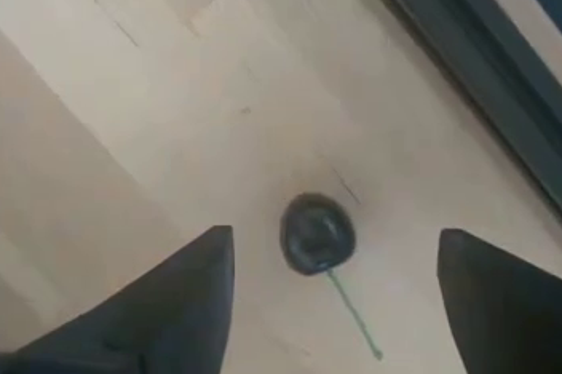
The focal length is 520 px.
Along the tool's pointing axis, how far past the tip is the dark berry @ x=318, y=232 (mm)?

49mm

